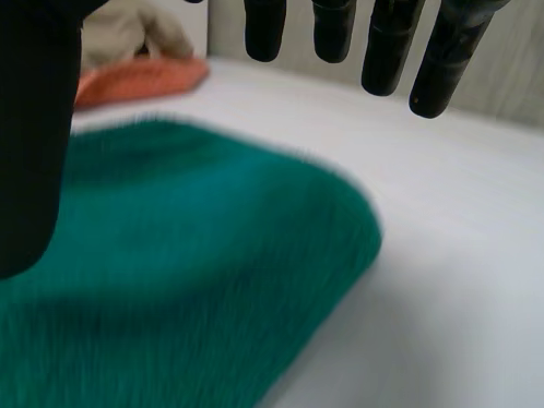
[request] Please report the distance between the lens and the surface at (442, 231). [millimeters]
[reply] About 279 millimeters
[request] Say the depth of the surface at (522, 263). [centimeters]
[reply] About 25.5 centimeters
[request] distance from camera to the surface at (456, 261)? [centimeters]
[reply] About 25.0 centimeters
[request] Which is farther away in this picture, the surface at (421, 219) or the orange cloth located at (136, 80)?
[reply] The orange cloth located at (136, 80)
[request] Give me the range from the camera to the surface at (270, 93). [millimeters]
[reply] About 599 millimeters
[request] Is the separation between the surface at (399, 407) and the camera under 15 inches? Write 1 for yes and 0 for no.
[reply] 1
